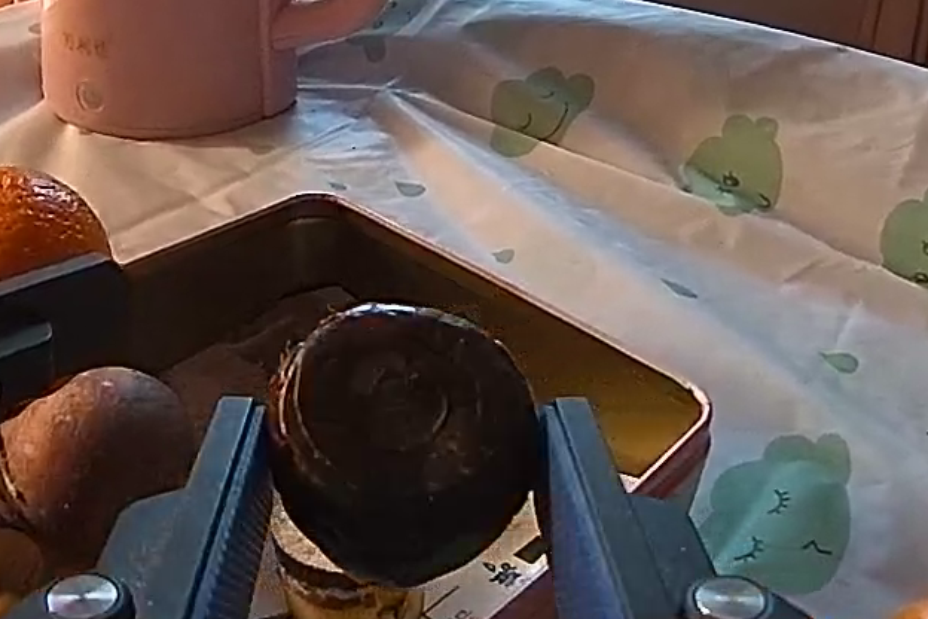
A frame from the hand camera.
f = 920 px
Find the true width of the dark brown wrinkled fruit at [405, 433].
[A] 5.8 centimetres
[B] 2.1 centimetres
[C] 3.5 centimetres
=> [C] 3.5 centimetres
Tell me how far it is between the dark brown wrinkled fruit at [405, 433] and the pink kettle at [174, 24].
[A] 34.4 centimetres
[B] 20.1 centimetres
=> [A] 34.4 centimetres
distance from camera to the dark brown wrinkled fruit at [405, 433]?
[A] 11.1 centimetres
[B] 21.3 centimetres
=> [A] 11.1 centimetres
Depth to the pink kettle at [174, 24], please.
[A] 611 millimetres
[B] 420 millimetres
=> [B] 420 millimetres
